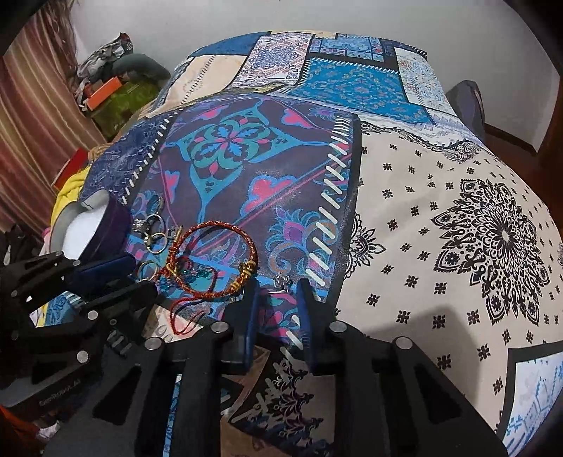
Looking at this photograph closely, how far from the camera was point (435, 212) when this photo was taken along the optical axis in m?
0.113

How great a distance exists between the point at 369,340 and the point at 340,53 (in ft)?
1.936

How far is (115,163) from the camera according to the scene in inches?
8.86

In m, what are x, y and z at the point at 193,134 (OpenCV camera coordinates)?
(-0.080, -0.097, 0.188)

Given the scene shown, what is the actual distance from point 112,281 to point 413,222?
211 millimetres

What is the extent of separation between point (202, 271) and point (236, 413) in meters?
0.093

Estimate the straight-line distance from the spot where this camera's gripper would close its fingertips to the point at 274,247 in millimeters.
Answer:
29

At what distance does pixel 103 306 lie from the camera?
3.61 inches

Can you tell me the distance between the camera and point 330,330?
0.072 m

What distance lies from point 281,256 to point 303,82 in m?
0.411

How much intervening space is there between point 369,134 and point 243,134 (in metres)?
0.106

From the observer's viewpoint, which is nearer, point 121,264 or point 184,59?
point 121,264

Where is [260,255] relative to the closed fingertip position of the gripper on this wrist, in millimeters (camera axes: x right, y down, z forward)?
(-10, -22, 11)

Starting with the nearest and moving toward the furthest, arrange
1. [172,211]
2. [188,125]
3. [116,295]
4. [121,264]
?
[116,295]
[121,264]
[172,211]
[188,125]

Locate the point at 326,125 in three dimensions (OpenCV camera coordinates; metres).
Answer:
(0.046, -0.094, 0.171)

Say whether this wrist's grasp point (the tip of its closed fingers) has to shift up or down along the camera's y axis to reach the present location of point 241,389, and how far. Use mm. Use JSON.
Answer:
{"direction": "down", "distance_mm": 49}

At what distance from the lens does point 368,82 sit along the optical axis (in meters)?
0.346

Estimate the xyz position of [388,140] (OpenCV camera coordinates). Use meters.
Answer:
(0.088, -0.072, 0.142)

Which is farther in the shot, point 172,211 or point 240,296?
point 172,211

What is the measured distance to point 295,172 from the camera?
14.6 cm

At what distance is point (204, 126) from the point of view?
0.190m

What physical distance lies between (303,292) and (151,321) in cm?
10.4

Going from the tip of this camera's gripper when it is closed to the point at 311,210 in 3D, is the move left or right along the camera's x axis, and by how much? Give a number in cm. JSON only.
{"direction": "right", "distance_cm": 2.3}

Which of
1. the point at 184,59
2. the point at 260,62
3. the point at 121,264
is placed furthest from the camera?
the point at 184,59

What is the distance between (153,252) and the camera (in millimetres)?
151

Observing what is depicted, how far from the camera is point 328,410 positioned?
0.069 meters

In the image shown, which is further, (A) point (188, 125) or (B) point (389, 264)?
(A) point (188, 125)
